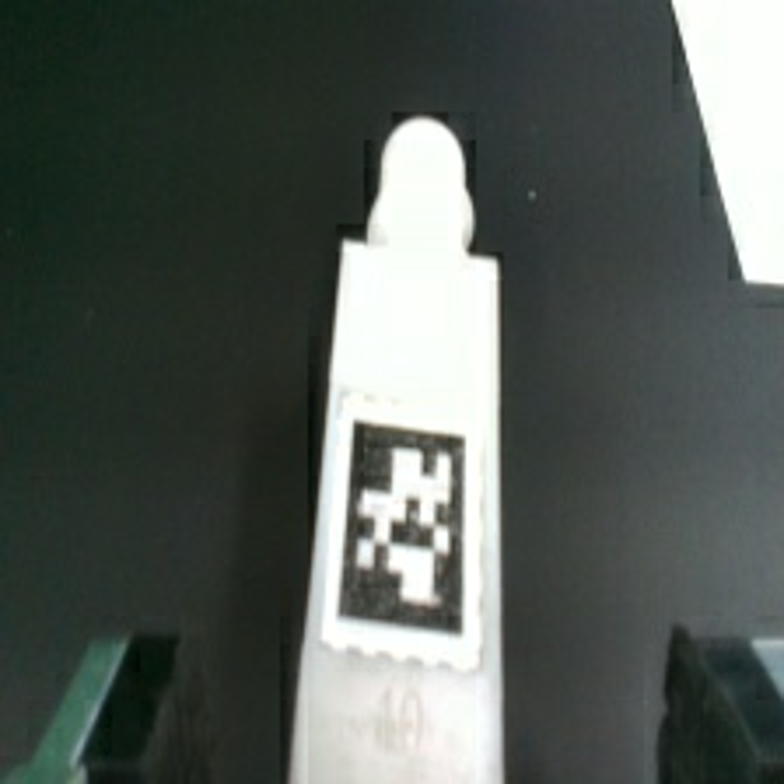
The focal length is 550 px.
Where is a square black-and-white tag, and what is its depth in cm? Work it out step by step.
Position in the image: (404, 516)
Opposite edges: (330, 533), (477, 533)
Size in the image = 477 − 330 = 147 px
True size ≈ 2.4 cm
Distance = focal length × true size ÷ size in the image = 550 × 2.4 ÷ 147 = 9.0 cm
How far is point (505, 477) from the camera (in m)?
0.13
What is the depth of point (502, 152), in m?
0.16
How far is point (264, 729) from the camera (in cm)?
11.0
